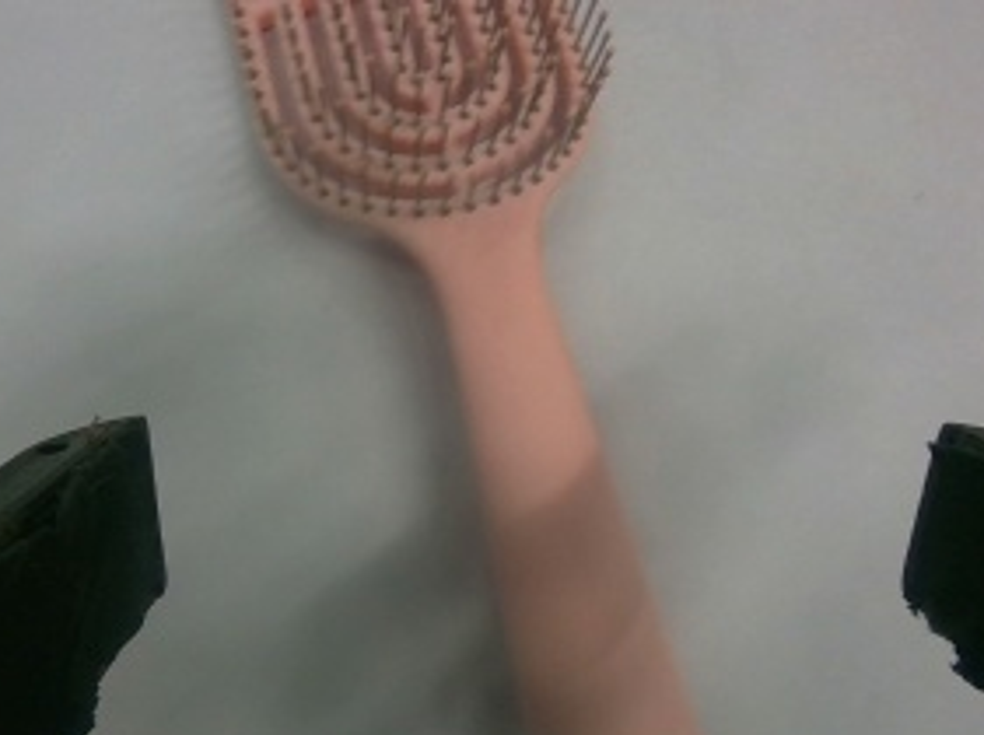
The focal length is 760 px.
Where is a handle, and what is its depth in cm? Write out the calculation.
Pixel: (604, 694)
Edge pixels: (487, 529), (615, 492)
Size in the image = sqrt((615 - 487)^2 + (529 - 492)^2) = 133 px
Actual size: about 2.5 cm
Depth = focal length * actual size / size in the image = 760 * 2.5 / 133 = 14.3 cm
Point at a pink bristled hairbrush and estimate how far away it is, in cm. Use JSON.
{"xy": [421, 96], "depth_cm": 14.8}
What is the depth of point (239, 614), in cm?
15.2
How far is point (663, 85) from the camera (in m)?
0.17
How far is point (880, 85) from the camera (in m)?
0.17
